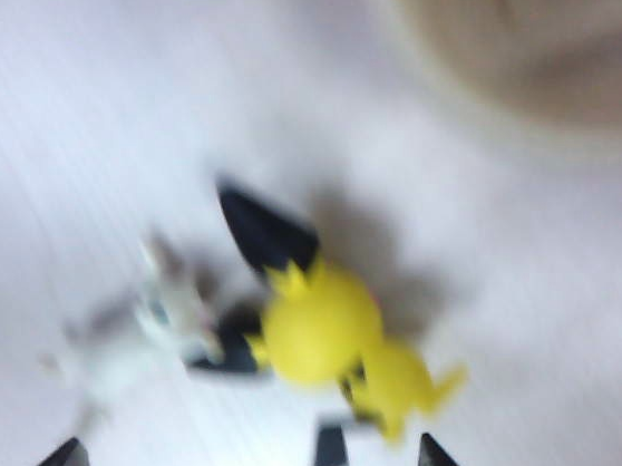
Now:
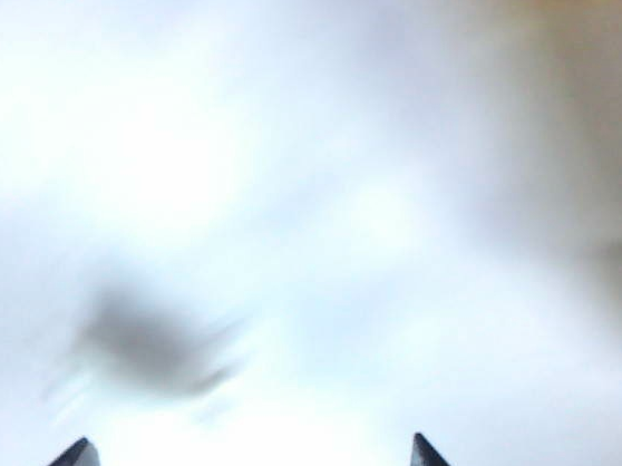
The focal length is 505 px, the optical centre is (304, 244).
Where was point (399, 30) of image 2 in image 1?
out of view
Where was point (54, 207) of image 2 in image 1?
out of view
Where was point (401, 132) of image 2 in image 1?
out of view
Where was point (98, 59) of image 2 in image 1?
out of view
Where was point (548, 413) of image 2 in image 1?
[487, 239]
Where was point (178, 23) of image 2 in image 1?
out of view
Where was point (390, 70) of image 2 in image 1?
out of view
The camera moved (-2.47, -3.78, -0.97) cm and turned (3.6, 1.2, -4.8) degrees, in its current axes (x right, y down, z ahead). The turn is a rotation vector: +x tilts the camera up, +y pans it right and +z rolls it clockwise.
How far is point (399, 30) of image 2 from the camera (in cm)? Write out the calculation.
Same point in image 1: out of view, so can't triangulate
Depth ≈ 14.6 cm
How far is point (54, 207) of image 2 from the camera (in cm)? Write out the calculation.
Same point in image 1: out of view, so can't triangulate
Depth ≈ 16.9 cm
